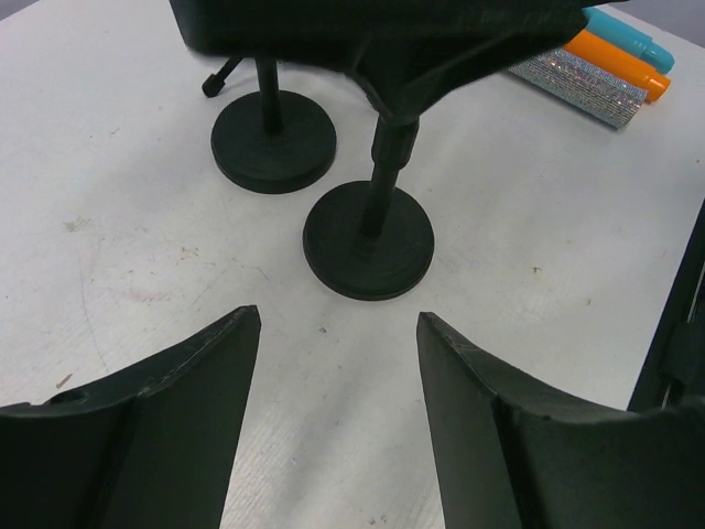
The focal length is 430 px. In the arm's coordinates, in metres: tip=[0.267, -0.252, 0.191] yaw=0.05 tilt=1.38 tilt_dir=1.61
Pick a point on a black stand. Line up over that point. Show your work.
Black stand: pixel (368, 234)
Where the gripper would land: (324, 413)
Offset right in the picture ≈ 0.029 m
Offset up in the picture ≈ 0.138 m
Picture right, in the arm's axes = (cos(yaw), sin(yaw)) = (cos(0.05), sin(0.05)) = (0.999, 0.050)
Picture up, in the arm's axes = (-sin(yaw), cos(yaw)) = (-0.050, 0.999)
Move = offset right × picture right + offset up × picture up = 0.029 × (0.999, 0.050) + 0.138 × (-0.050, 0.999) = (0.022, 0.139) m
New position = tip + move = (0.267, -0.252) + (0.022, 0.139) = (0.289, -0.113) m
Distance to move = √(0.022² + 0.139²) = 0.141 m
Lined up before moving (within 0.02 m)? 0.141 ≥ 0.02, so no
